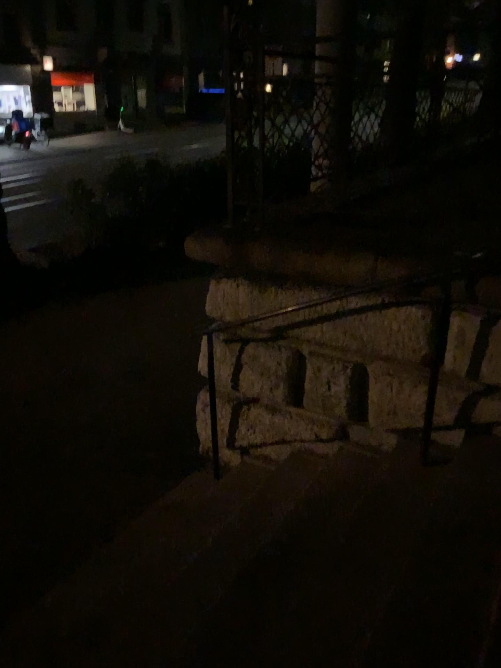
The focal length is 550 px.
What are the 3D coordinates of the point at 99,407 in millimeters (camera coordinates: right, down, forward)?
(-1210, 647, 4461)

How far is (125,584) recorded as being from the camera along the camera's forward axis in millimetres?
2684

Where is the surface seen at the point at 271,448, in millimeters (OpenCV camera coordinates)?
(141, 785, 3561)

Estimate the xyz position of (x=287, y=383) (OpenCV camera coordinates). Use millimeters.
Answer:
(229, 346, 3371)

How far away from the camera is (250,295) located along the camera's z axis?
10.9 feet

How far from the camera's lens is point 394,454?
3.02 metres

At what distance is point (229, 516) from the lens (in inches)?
117

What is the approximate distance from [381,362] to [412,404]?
0.91 ft

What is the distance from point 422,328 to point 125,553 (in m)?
1.97

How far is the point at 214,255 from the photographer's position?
10.8ft

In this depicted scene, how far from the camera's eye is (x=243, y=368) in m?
3.49

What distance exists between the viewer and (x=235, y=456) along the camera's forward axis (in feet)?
12.3

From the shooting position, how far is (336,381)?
3.18 metres

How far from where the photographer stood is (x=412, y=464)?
2.88m
